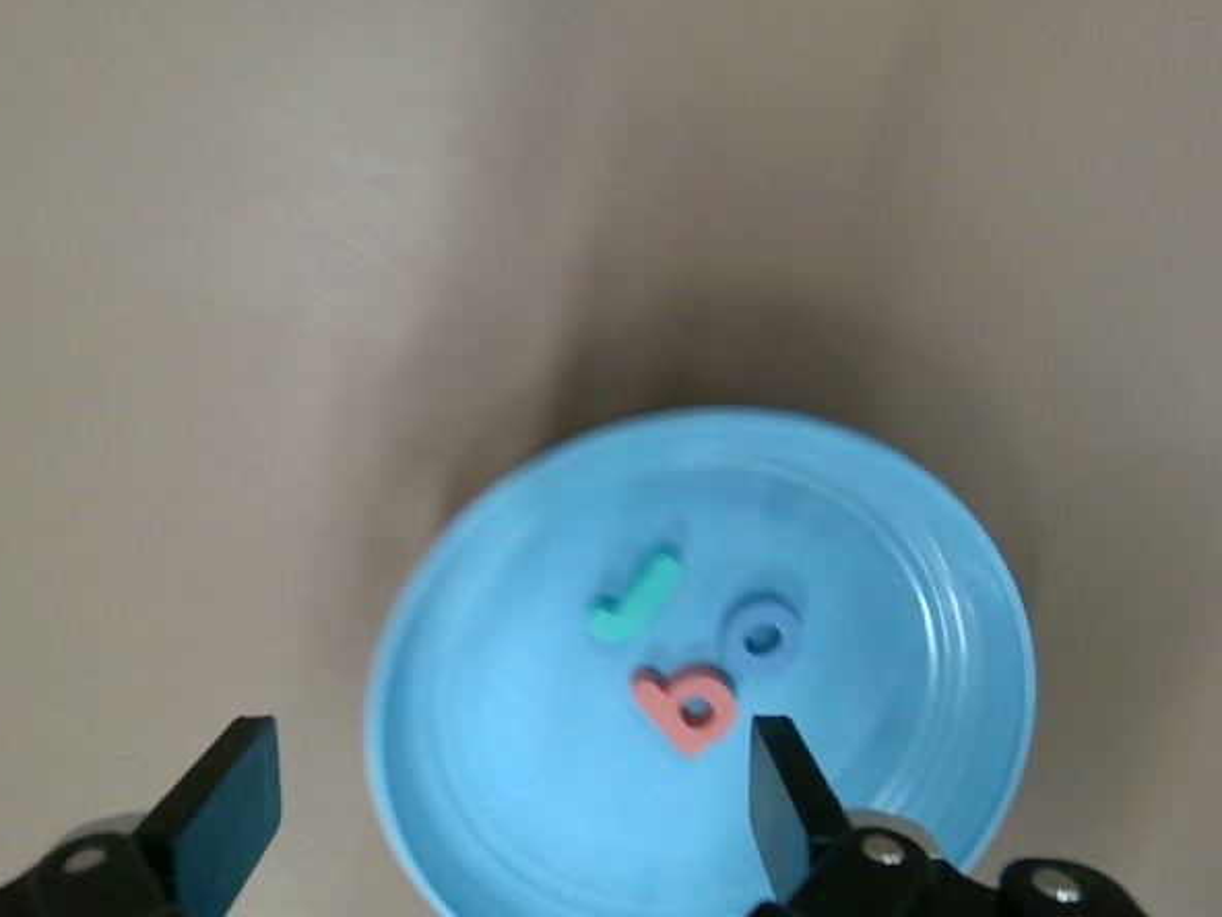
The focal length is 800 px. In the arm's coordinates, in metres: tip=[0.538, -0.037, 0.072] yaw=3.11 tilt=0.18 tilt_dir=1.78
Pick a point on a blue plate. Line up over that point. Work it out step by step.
Blue plate: pixel (688, 575)
Spot straight below the gripper: (521, 576)
Gap right in the picture: about 0.050 m
Gap up in the picture: about -0.002 m
Picture right, in the arm's axes = (cos(yaw), sin(yaw)) = (cos(3.11), sin(3.11)) = (-1.000, 0.032)
Picture up, in the arm's axes = (-sin(yaw), cos(yaw)) = (-0.032, -1.000)
Move = gap right * picture right + gap up * picture up = 0.050 * (-1.000, 0.032) + (-0.002) * (-0.032, -1.000) = (-0.050, 0.004) m
Target = tip + move = (0.538, -0.037) + (-0.050, 0.004) = (0.488, -0.033) m
Length of the move = sqrt((-0.050)^2 + 0.004^2) = 0.050 m
Lined up already (within 0.02 m)? 0.050 >= 0.02, so no
